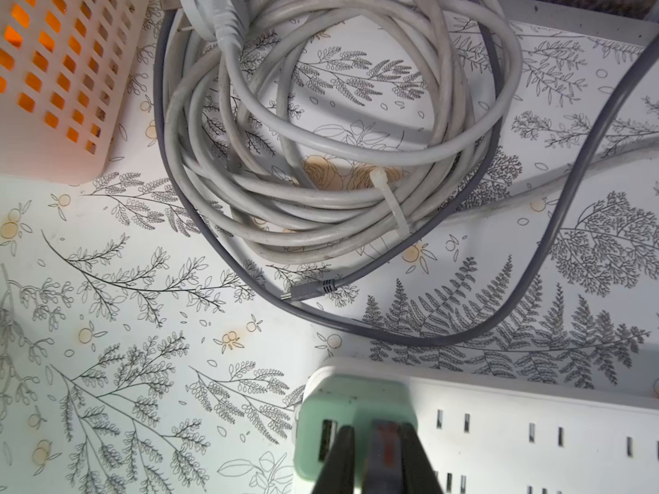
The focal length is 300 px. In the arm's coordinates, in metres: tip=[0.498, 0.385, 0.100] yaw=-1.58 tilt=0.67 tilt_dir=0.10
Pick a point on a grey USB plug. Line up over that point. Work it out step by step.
Grey USB plug: pixel (383, 447)
Where the gripper would land: (374, 442)
Gap right in the picture ≈ 0.003 m
Gap up in the picture ≈ 0.002 m
Picture right, in the arm's axes = (cos(yaw), sin(yaw)) = (cos(-1.58), sin(-1.58)) = (-0.009, -1.000)
Picture up, in the arm's axes = (-sin(yaw), cos(yaw)) = (1.000, -0.009)
Move = gap right * picture right + gap up * picture up = 0.003 * (-0.009, -1.000) + 0.002 * (1.000, -0.009) = (0.002, -0.003) m
Target = tip + move = (0.498, 0.385) + (0.002, -0.003) = (0.500, 0.382) m
Distance to move = sqrt(0.002^2 + (-0.003)^2) = 0.004 m
Lined up before the move (within 0.02 m)? 0.004 < 0.02, so yes
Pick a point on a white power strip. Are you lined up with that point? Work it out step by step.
White power strip: pixel (591, 407)
Where the gripper would land: (374, 442)
Gap right in the picture ≈ 0.097 m
Gap up in the picture ≈ 0.000 m
Picture right, in the arm's axes = (cos(yaw), sin(yaw)) = (cos(-1.58), sin(-1.58)) = (-0.009, -1.000)
Picture up, in the arm's axes = (-sin(yaw), cos(yaw)) = (1.000, -0.009)
Move = gap right * picture right + gap up * picture up = 0.097 * (-0.009, -1.000) + 0.000 * (1.000, -0.009) = (-0.001, -0.097) m
Target = tip + move = (0.498, 0.385) + (-0.001, -0.097) = (0.497, 0.288) m
Distance to move = sqrt((-0.001)^2 + (-0.097)^2) = 0.097 m
Lined up (within 0.02 m)? 0.097 >= 0.02, so no
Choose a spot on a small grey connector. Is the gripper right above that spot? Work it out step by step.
Small grey connector: pixel (309, 291)
Where the gripper would land: (374, 442)
Gap right in the picture ≈ -0.048 m
Gap up in the picture ≈ 0.056 m
Picture right, in the arm's axes = (cos(yaw), sin(yaw)) = (cos(-1.58), sin(-1.58)) = (-0.009, -1.000)
Picture up, in the arm's axes = (-sin(yaw), cos(yaw)) = (1.000, -0.009)
Move = gap right * picture right + gap up * picture up = -0.048 * (-0.009, -1.000) + 0.056 * (1.000, -0.009) = (0.056, 0.047) m
Target = tip + move = (0.498, 0.385) + (0.056, 0.047) = (0.554, 0.432) m
Distance to move = sqrt(0.056^2 + 0.047^2) = 0.073 m
Lined up (within 0.02 m)? 0.073 >= 0.02, so no
